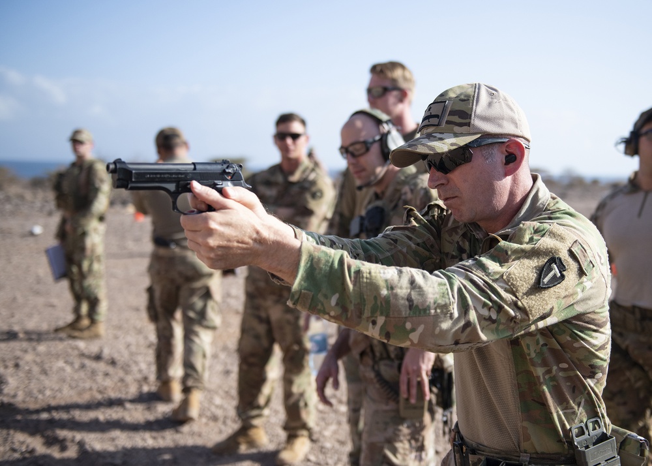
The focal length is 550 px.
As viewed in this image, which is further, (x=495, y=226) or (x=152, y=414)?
(x=152, y=414)

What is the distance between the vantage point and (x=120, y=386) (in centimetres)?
579

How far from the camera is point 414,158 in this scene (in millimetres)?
2164

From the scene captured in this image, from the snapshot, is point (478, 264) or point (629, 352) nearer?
point (478, 264)

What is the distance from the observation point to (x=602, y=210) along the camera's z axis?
4090 millimetres

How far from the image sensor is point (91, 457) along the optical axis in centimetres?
438

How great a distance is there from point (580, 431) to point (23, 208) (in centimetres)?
2121

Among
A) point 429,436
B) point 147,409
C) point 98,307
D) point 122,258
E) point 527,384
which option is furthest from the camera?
point 122,258

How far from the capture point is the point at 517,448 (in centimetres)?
190

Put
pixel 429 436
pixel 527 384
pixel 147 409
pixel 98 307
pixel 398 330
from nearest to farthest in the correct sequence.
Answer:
pixel 398 330 < pixel 527 384 < pixel 429 436 < pixel 147 409 < pixel 98 307

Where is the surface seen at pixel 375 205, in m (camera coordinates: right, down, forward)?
(0.32, -0.17, 3.58)

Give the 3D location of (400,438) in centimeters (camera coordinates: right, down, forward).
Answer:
(42, 117, 316)

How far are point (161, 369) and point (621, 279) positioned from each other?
423 centimetres

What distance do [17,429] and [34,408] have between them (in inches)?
19.4

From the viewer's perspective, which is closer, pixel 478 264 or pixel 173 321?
pixel 478 264

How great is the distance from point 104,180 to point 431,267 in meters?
6.15

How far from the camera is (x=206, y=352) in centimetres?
542

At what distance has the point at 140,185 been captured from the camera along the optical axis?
219 cm

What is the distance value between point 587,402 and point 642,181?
2.53 metres

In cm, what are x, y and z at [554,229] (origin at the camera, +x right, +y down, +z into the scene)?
(70, -1, 170)

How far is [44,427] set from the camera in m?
4.79

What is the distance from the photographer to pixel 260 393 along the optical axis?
4770 millimetres

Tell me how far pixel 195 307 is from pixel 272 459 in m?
1.67
